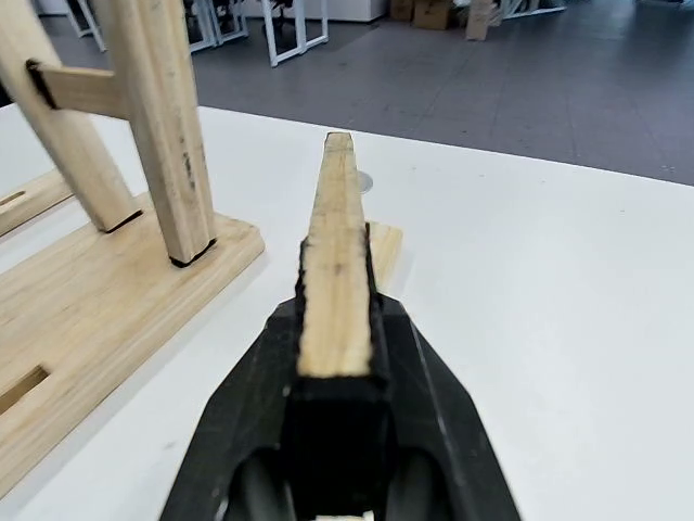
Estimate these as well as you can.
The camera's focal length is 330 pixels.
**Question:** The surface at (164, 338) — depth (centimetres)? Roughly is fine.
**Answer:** 22

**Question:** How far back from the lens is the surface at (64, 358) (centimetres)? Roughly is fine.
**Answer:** 19

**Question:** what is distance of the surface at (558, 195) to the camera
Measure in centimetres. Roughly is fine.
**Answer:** 34

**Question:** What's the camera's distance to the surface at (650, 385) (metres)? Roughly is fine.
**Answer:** 0.20

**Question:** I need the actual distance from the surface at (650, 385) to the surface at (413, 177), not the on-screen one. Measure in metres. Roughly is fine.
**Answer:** 0.27

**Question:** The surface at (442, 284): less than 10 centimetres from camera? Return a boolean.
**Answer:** false

